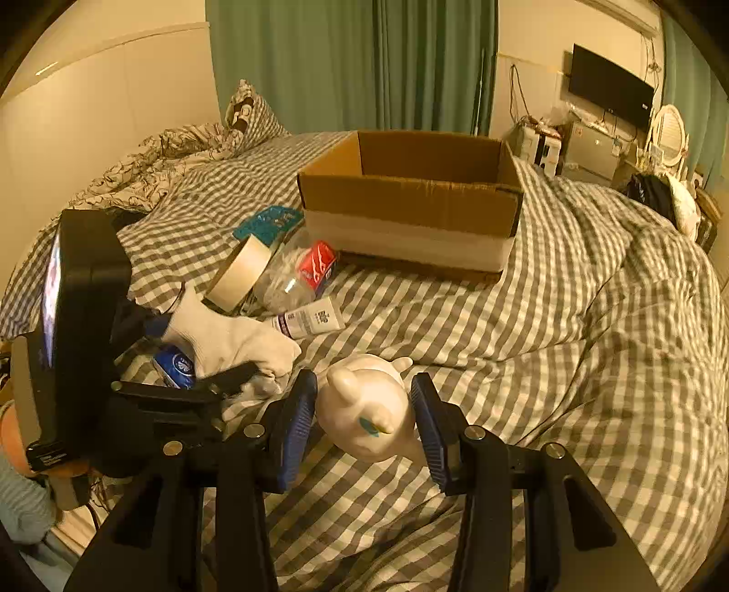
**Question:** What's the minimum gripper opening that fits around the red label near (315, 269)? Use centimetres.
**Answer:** The red label near (315, 269): about 3.3 centimetres.

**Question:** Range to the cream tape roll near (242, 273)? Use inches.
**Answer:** I'd estimate 9.9 inches.

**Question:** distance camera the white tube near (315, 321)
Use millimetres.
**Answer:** 257 millimetres or so.

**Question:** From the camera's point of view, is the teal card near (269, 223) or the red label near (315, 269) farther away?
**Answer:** I'd go with the teal card.

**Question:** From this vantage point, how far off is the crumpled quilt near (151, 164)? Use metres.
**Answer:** I'd estimate 0.533 metres.

